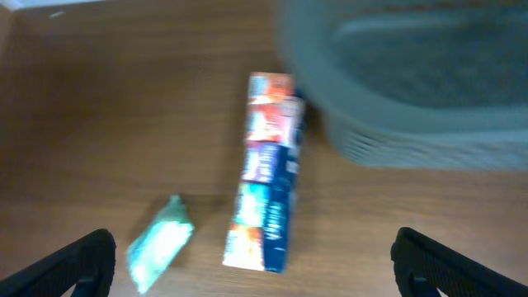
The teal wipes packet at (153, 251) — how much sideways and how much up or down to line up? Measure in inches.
left 6.0in, then down 8.3in
